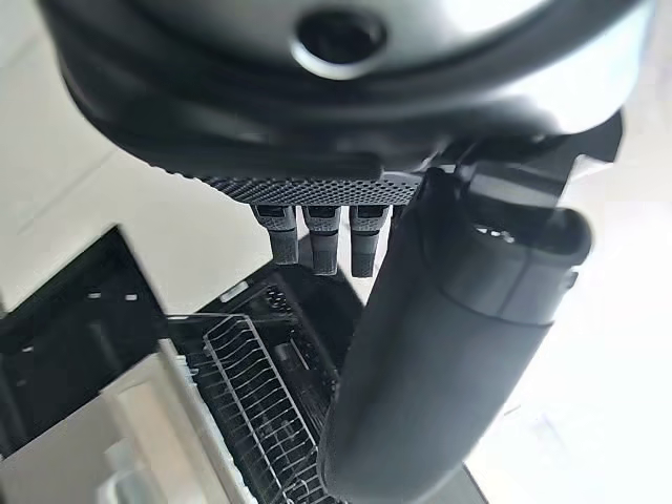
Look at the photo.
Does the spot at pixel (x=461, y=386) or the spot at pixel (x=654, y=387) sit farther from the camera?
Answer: The spot at pixel (x=654, y=387).
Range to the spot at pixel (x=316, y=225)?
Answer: About 0.156 meters.
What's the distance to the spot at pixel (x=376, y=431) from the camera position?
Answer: About 0.077 meters.
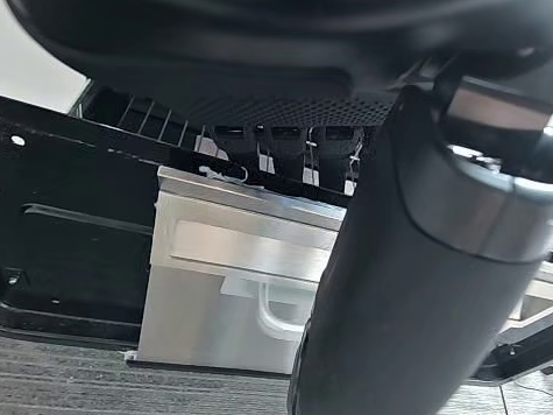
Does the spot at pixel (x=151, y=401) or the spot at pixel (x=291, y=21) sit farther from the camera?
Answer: The spot at pixel (x=151, y=401).
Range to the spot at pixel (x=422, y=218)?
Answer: About 0.060 meters.
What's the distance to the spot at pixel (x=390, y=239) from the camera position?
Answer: About 0.065 meters.
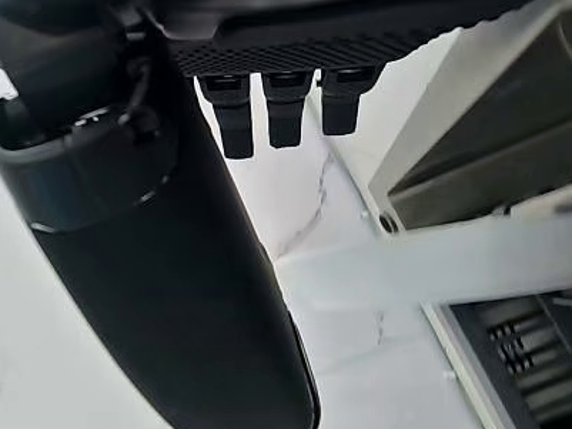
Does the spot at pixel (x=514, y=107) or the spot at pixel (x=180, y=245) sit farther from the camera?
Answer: The spot at pixel (x=514, y=107).
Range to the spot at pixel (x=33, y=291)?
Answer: About 0.528 meters.
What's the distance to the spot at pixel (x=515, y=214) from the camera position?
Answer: About 0.188 meters.
